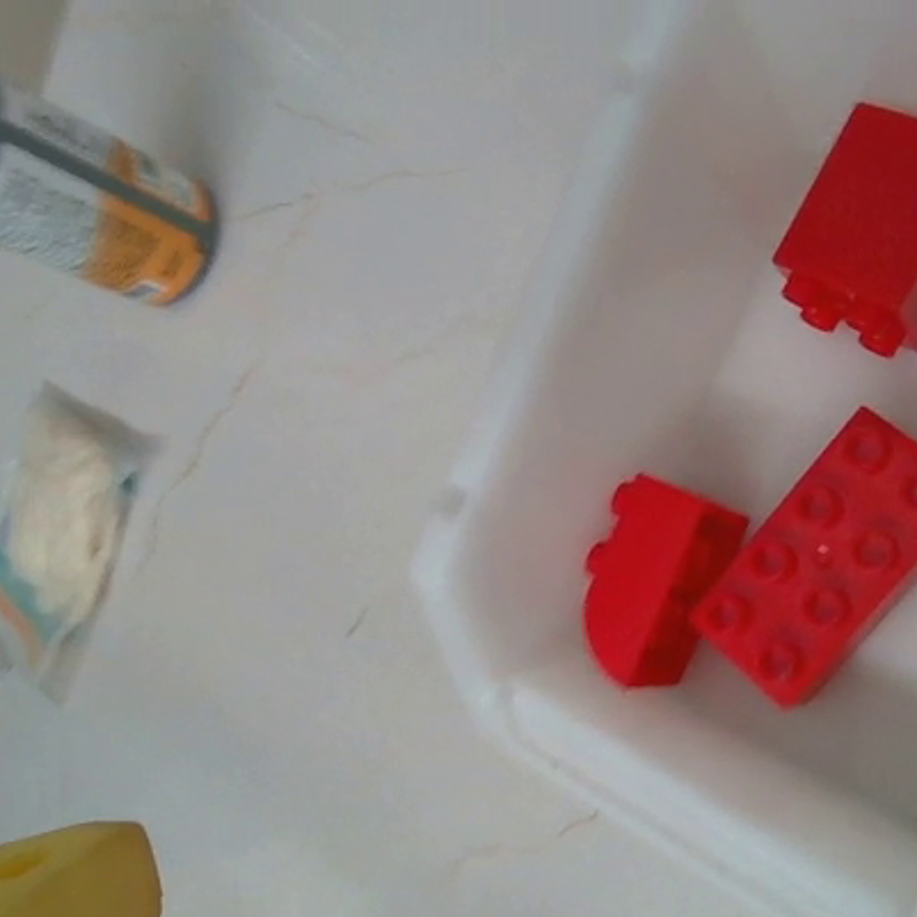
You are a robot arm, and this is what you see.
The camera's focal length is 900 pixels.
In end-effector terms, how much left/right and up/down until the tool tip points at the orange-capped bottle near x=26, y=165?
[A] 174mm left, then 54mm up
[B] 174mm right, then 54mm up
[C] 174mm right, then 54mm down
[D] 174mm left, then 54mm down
[A]
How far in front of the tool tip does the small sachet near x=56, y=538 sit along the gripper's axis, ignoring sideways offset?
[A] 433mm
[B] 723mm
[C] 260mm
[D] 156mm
[C]
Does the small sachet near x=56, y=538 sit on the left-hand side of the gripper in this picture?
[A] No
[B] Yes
[B]
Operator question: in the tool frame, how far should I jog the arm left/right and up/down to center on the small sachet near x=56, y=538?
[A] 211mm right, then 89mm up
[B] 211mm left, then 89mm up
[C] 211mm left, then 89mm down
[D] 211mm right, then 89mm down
[C]
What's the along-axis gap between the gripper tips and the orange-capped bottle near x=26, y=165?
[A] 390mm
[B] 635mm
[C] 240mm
[C]
